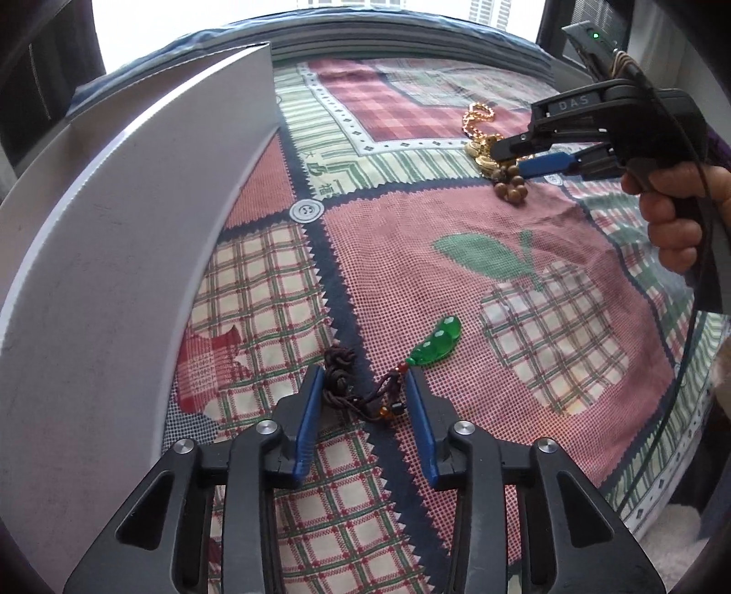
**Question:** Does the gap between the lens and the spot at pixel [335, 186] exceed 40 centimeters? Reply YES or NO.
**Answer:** NO

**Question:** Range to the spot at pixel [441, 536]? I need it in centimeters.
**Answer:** approximately 8.4 centimeters

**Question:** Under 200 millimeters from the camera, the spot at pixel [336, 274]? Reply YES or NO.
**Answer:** YES

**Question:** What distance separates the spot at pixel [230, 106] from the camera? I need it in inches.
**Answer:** approximately 5.6 inches

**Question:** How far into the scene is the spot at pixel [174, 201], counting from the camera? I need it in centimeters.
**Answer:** approximately 11.2 centimeters

